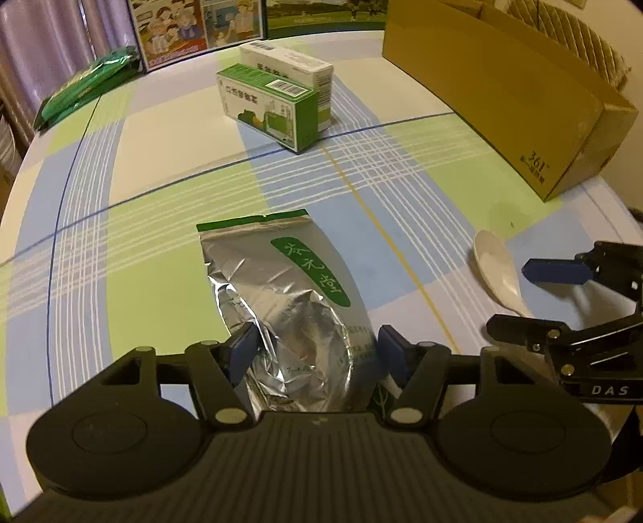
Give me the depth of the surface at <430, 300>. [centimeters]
19 centimeters
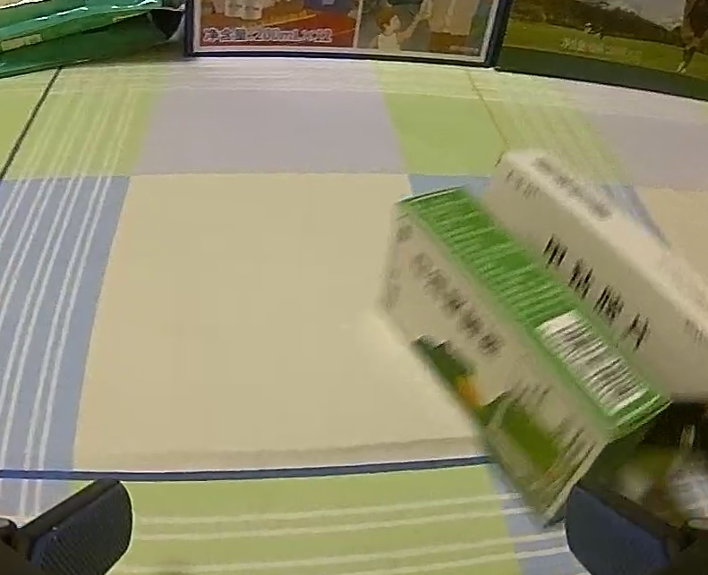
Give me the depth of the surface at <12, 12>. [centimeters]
37 centimeters
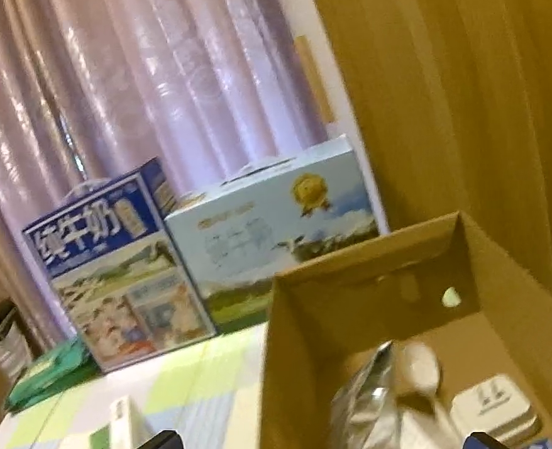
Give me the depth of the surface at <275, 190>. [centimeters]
62 centimeters
